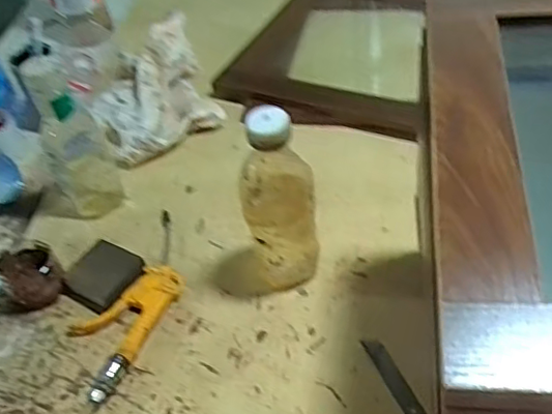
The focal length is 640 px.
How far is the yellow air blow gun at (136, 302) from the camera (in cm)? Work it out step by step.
Opposite edges: (165, 210), (93, 409)
Real size: about 22.9 cm
Apparent size = sqrt((165 - 93)^2 + (409 - 210)^2) = 212 px
Depth = focal length * real size / apparent size = 640 * 22.9 / 212 = 69.1 cm
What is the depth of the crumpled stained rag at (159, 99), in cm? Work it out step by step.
Opposite edges: (92, 112), (197, 62)
Real size: about 16.6 cm
Apparent size = sqrt((197 - 92)^2 + (112 - 62)^2) = 116 px
Depth = focal length * real size / apparent size = 640 * 16.6 / 116 = 91.6 cm
